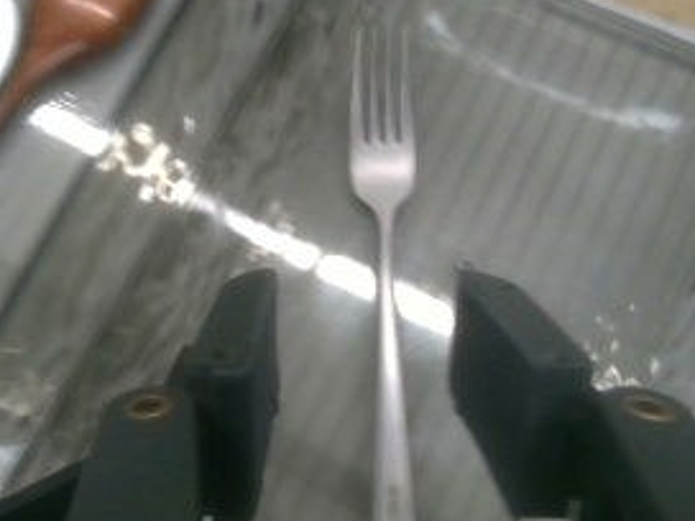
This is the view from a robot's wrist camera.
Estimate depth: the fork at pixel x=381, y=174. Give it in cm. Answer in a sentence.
In camera coordinates, the fork at pixel x=381, y=174 has a depth of 21.0 cm.
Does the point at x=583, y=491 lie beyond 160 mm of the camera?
no
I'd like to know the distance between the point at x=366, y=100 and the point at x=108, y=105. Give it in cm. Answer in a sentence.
The actual distance between the point at x=366, y=100 and the point at x=108, y=105 is close to 10.3 cm.
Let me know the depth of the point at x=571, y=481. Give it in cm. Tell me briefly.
The point at x=571, y=481 sits 7.5 cm from the camera.
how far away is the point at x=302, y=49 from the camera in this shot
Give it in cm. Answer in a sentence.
In this image, the depth of the point at x=302, y=49 is roughly 20.8 cm.
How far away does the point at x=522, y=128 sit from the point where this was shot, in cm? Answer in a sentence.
The point at x=522, y=128 lies at roughly 22.0 cm from the camera.
